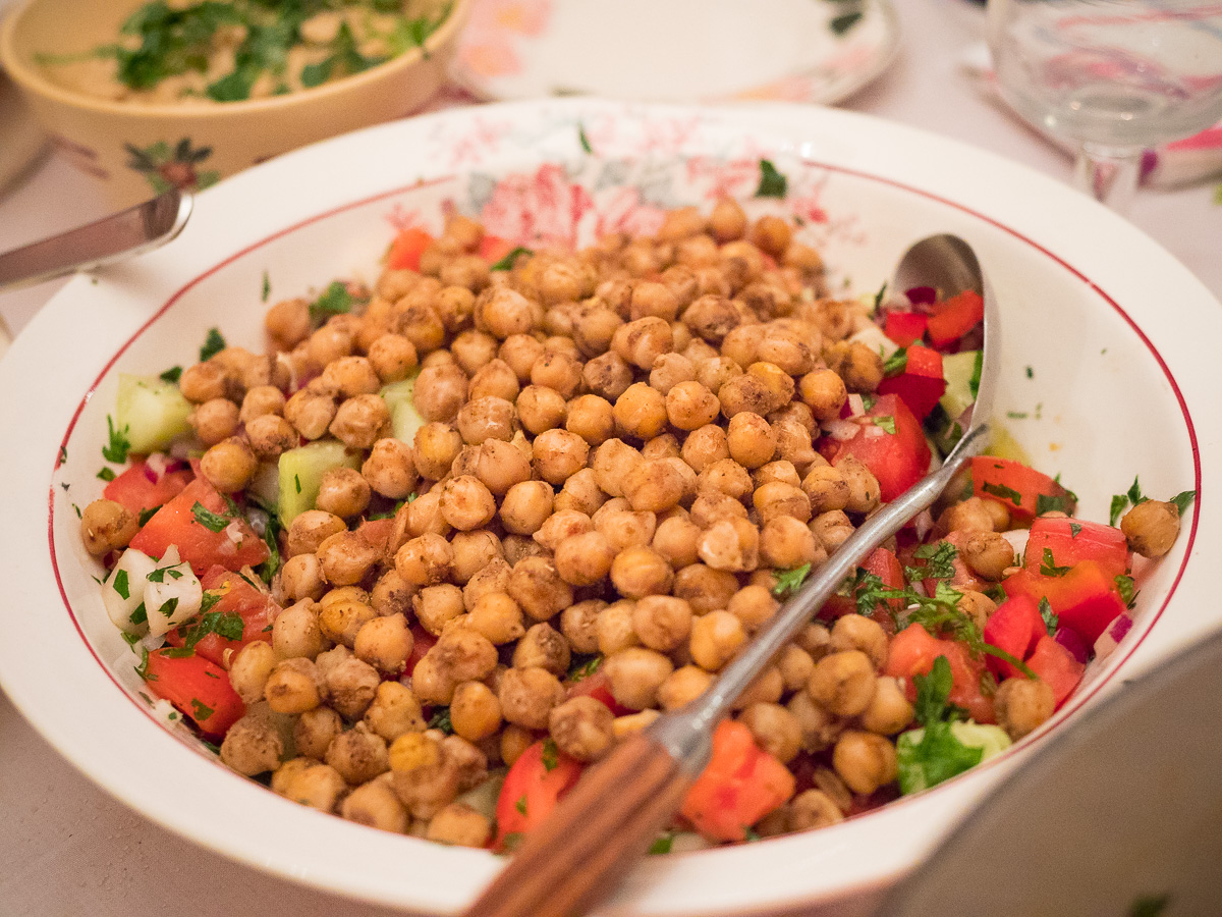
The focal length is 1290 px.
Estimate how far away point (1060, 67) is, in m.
0.328
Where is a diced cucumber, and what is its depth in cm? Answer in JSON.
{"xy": [308, 475], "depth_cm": 27.2}
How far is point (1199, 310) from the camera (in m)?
0.254
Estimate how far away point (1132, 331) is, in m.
0.261
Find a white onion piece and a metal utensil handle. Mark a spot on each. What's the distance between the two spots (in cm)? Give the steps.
White onion piece: pixel (133, 587), depth ≈ 24.6 cm
Metal utensil handle: pixel (801, 609), depth ≈ 22.0 cm
Difference across the image ≈ 12.4 cm
Depth difference = 24.6 - 22.0 = 2.6 cm
Total distance = √(difference across the image² + depth difference²) = √(12.4² + 2.6²) = 12.7 cm
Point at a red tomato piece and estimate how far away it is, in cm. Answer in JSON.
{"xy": [200, 534], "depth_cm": 25.9}
